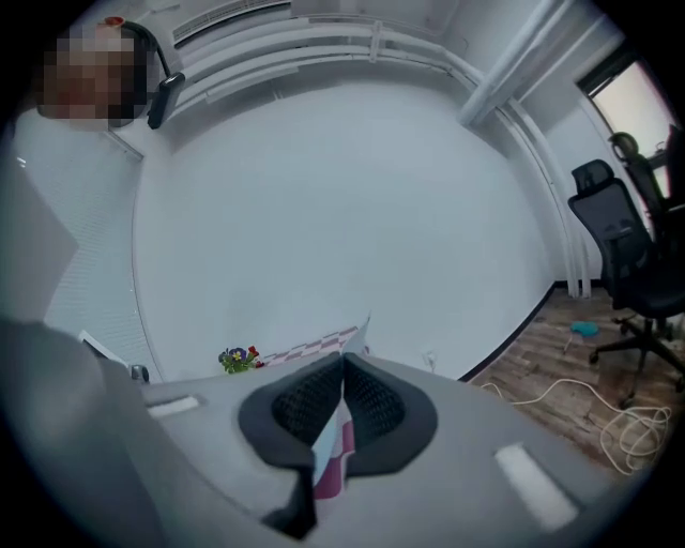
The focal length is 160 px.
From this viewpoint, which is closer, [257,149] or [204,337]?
[204,337]

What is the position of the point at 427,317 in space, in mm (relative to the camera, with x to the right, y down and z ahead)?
(479, 246, 863)

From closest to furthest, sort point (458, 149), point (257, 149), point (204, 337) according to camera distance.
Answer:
point (204, 337)
point (257, 149)
point (458, 149)

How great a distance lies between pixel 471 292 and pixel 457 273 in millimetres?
172

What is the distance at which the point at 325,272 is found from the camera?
0.845 meters

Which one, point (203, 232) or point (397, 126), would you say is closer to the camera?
point (203, 232)

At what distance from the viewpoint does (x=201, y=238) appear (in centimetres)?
80.8

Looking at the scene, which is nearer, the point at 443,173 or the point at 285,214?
the point at 285,214

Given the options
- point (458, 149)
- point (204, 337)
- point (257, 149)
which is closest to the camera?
point (204, 337)

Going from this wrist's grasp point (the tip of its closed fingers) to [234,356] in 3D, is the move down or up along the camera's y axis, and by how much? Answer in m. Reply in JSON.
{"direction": "down", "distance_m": 0.220}

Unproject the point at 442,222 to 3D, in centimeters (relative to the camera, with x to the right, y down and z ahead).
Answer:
(62.6, -33.8, 91.9)

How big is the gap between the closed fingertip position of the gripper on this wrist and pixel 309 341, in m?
0.778

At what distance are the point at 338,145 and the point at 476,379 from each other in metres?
1.873

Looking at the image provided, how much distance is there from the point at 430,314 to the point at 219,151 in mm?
1833

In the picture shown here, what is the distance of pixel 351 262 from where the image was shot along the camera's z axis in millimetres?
858

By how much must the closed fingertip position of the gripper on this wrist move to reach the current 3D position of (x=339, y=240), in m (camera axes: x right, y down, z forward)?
(-0.019, -0.240, 0.757)

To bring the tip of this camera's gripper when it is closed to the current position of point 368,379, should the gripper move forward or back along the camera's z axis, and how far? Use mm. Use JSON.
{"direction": "back", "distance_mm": 29}

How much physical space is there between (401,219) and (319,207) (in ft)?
1.586

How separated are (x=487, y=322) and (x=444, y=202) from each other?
88.2 centimetres

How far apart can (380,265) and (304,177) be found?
697 millimetres

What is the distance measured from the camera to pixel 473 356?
86.6 cm

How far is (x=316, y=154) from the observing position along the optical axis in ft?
2.943

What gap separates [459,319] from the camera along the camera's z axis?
877mm

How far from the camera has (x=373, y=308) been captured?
0.845m

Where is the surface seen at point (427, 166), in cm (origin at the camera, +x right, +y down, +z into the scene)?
(58.7, -76.8, 94.9)

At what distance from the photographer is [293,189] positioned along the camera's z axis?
870 millimetres

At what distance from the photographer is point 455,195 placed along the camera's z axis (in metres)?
0.947
